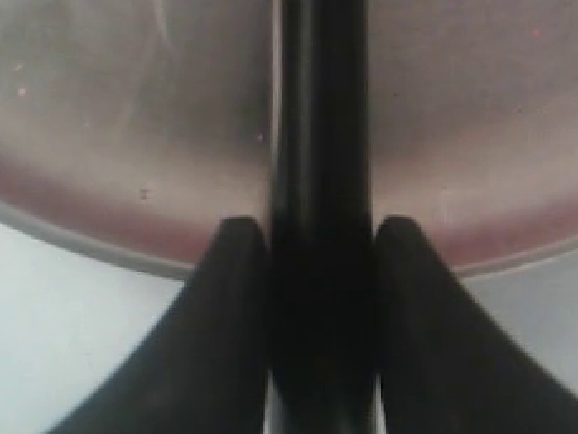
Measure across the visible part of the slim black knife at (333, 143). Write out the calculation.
Actual size ≈ 1.5 cm
Edge pixels: (273, 144), (369, 143)
Apparent size = sqrt((369 - 273)^2 + (144 - 143)^2) = 96 px
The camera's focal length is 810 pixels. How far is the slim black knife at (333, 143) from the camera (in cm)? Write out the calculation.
Depth = focal length * actual size / apparent size = 810 * 1.5 / 96 = 12.7 cm
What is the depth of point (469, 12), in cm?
16.2
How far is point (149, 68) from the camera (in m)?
0.157
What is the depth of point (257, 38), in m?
0.158
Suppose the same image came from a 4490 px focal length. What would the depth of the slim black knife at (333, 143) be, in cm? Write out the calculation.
Depth = focal length * actual size / apparent size = 4490 * 1.5 / 96 = 70.2 cm
